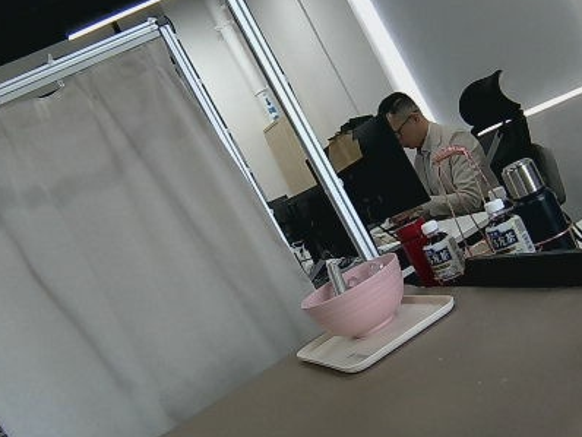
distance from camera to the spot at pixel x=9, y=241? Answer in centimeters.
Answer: 183.1 cm.
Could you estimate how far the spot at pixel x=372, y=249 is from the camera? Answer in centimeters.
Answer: 141.5 cm.
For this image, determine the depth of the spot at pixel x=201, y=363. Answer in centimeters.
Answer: 188.9 cm.
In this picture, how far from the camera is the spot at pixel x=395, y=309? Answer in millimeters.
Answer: 1180 mm.
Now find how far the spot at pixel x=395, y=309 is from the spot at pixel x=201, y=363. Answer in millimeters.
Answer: 867 mm.
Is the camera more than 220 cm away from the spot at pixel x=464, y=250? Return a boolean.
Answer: False
